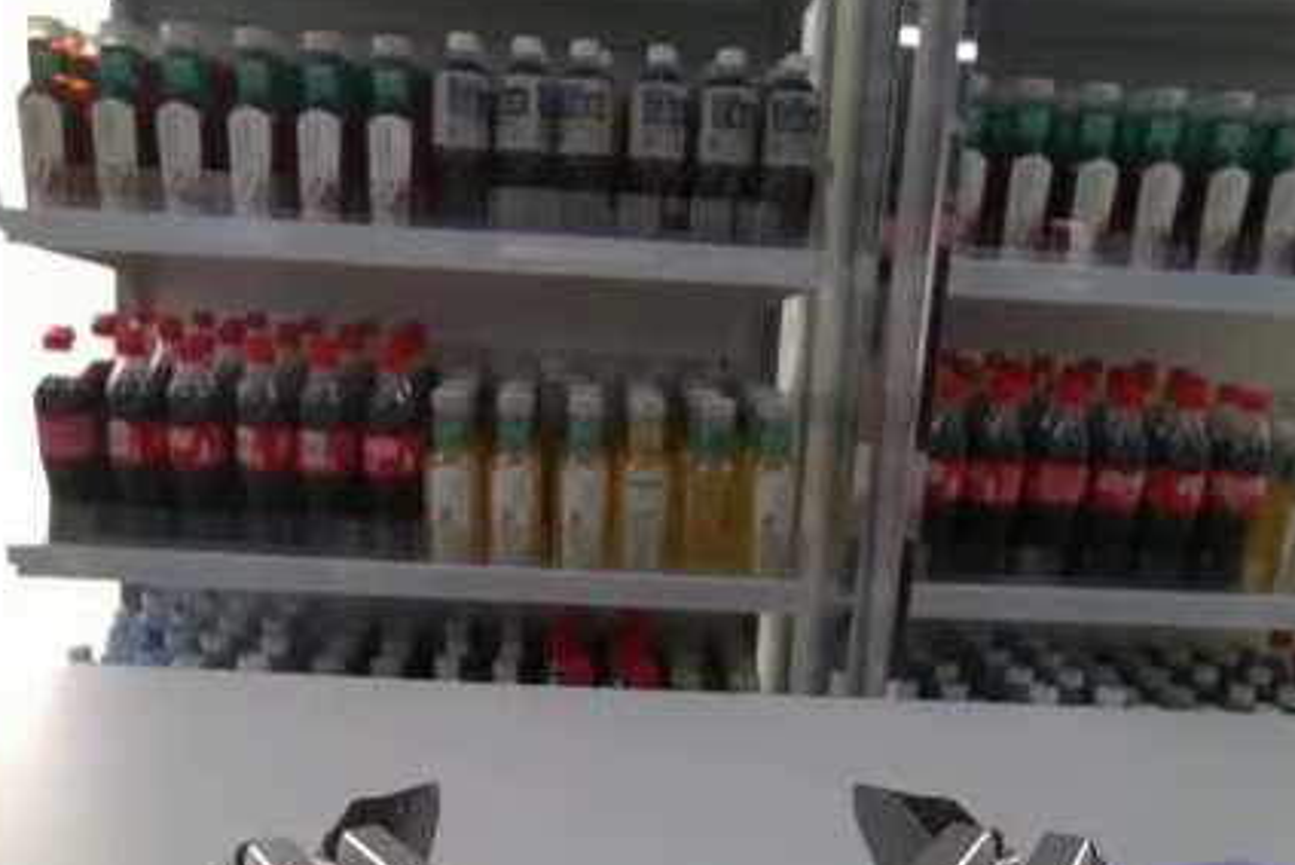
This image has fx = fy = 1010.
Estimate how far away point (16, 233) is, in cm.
107.5
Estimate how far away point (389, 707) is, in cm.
56.4
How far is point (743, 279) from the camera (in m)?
1.07
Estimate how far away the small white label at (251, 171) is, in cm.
101.0
